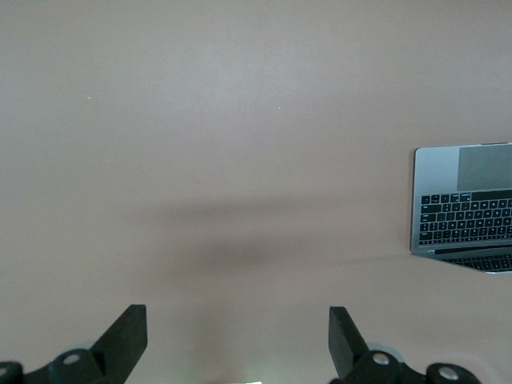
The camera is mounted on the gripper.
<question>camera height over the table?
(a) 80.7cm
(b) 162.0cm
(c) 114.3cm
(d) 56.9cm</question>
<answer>(d)</answer>
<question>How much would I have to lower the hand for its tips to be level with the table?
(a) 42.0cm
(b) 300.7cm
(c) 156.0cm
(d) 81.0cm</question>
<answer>(a)</answer>
